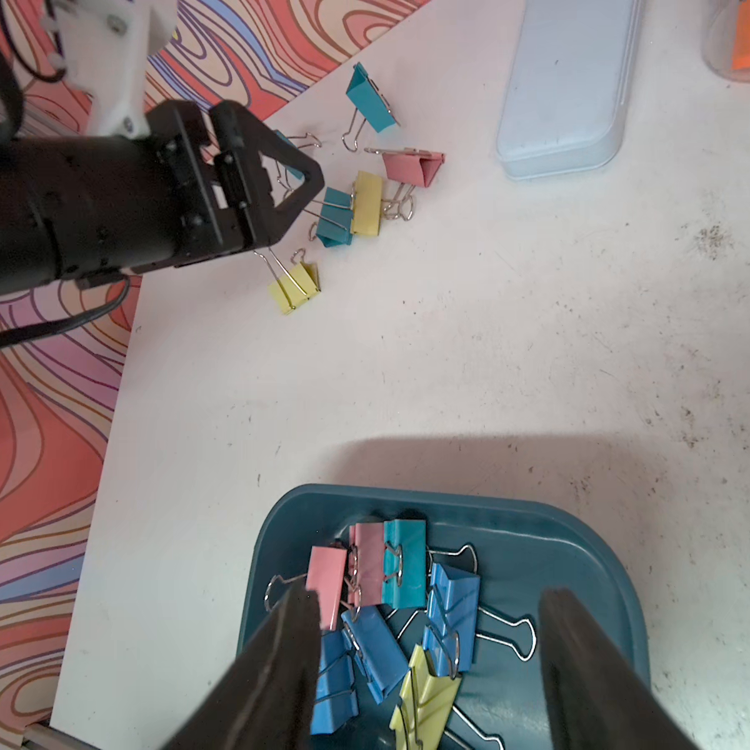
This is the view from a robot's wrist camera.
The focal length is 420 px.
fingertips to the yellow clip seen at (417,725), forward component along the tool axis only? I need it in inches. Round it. About 3 inches.
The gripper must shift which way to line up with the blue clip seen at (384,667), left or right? Left, that's it.
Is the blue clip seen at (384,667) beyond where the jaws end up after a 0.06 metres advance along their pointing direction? Yes
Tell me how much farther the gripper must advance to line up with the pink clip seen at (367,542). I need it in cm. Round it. Around 15 centimetres forward.
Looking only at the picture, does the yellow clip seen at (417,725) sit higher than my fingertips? No.
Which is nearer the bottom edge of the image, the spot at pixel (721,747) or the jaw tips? The spot at pixel (721,747) is closer to the bottom edge than the jaw tips.
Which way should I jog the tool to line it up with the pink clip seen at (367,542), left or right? Left, as far as I can tell.
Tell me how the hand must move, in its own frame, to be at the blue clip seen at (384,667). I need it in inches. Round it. The hand-frame displacement from the fingertips to the blue clip seen at (384,667) is 1 inch left, 8 inches down and 4 inches forward.
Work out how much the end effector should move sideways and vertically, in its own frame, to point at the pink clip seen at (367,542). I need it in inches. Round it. In gripper coordinates, pointing the fingers straight at the pink clip seen at (367,542) calls for a shift of 2 inches left and 6 inches down.
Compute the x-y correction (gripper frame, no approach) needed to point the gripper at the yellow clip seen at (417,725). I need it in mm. It's 12 millimetres left and 201 millimetres down in the gripper's frame.
